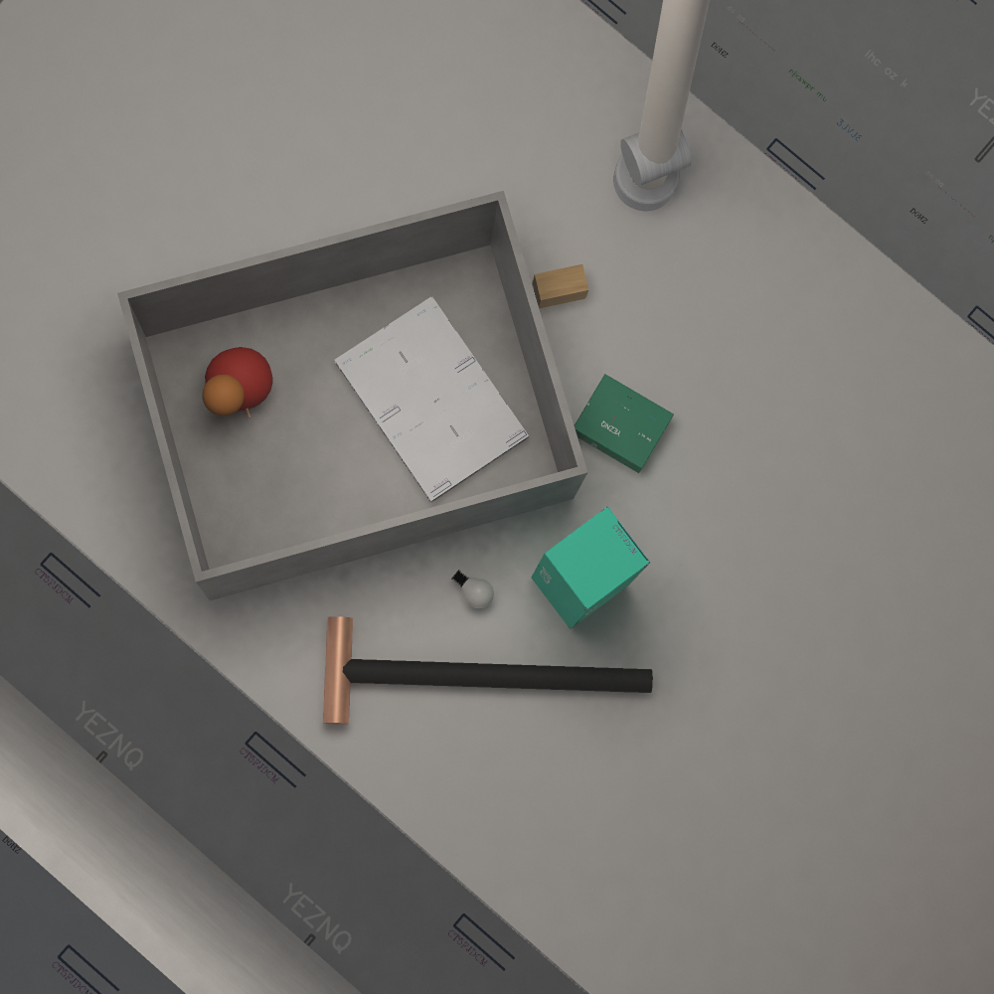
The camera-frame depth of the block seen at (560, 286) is 7.6 feet.
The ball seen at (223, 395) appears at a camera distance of 7.2 feet.
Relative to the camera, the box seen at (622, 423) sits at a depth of 7.5 feet.
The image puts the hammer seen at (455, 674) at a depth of 7.4 feet.
